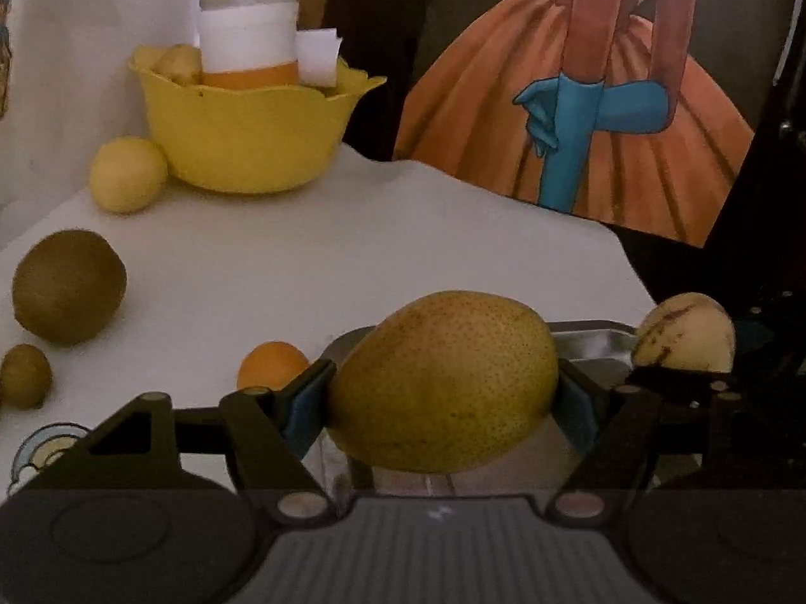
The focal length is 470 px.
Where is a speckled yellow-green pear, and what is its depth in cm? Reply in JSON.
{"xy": [452, 382], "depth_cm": 11.3}
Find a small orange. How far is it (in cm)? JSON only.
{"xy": [272, 365], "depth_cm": 18.5}
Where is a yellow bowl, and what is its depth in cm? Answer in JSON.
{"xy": [258, 140], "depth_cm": 31.3}
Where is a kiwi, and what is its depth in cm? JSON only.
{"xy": [70, 282], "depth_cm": 17.2}
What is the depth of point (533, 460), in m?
0.206
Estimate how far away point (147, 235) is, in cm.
27.9
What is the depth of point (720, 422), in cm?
8.0
